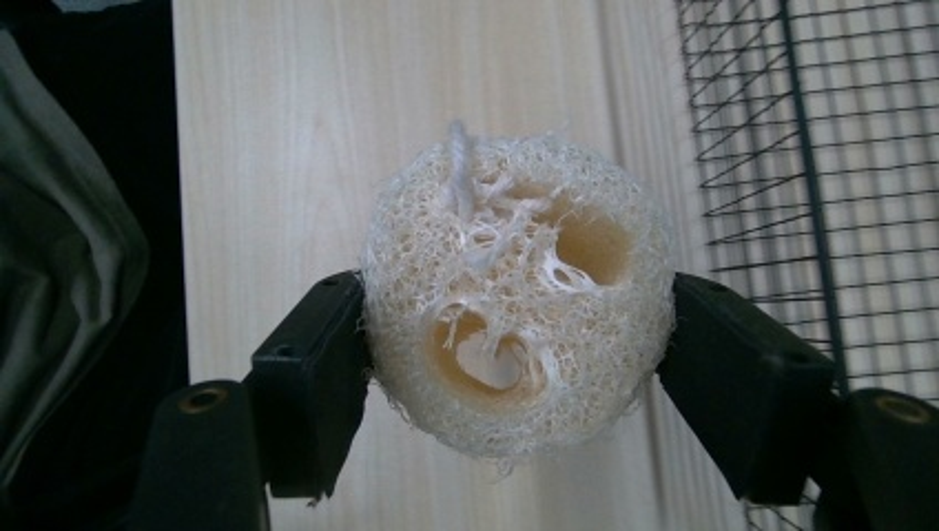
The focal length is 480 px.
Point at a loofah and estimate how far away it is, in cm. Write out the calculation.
Location: (517, 259)
Edges: (498, 456), (536, 137)
Span in the image = √((536 - 498)² + (456 - 137)²) = 321 px
True span ≈ 5.8 cm
Distance = focal length × true span / span in the image = 480 × 5.8 / 321 = 8.7 cm
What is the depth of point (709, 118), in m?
0.23
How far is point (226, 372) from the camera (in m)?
0.22
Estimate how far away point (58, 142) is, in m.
0.31
